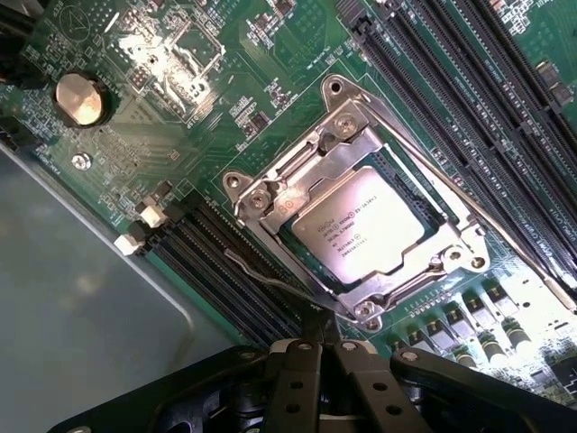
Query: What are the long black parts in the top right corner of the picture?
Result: Memory slots
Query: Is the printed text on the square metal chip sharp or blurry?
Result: Blurry
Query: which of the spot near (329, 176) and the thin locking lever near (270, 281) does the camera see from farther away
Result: I think the thin locking lever.
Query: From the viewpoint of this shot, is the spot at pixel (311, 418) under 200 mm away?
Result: Yes
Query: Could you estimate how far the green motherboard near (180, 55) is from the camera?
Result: 134 mm or so.
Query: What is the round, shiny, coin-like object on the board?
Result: It is a coin cell battery.
